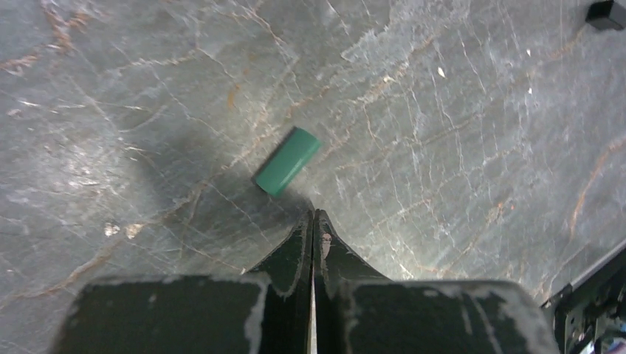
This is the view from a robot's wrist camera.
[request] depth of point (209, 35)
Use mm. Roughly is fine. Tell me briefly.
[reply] The estimated depth of point (209, 35) from the camera is 116 millimetres.
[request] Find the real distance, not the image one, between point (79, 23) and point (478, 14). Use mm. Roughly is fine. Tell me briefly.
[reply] Measured in 3D, the distance from point (79, 23) to point (478, 14) is 181 millimetres.
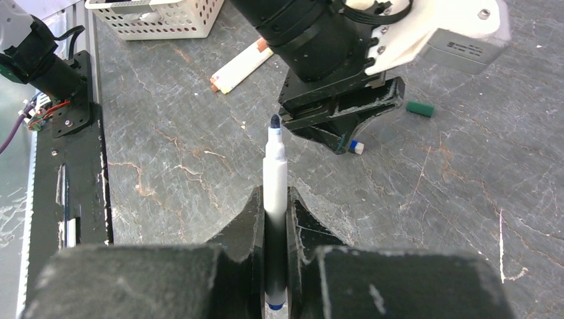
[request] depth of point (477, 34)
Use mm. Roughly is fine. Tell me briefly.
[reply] The estimated depth of point (477, 34) from the camera is 155 millimetres.
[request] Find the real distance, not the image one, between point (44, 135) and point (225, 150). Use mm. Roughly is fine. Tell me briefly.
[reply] Measured in 3D, the distance from point (44, 135) to point (225, 150) is 341 millimetres.
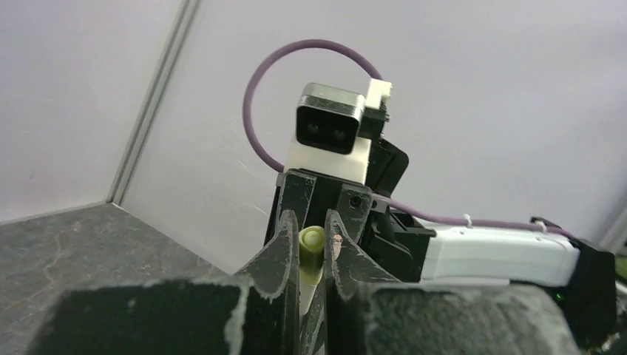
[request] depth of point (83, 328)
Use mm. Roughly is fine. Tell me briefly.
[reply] The estimated depth of point (83, 328) from the camera is 31 millimetres.
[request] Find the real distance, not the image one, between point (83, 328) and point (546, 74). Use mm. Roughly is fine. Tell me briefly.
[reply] Measured in 3D, the distance from point (83, 328) to point (546, 74) is 781 millimetres.
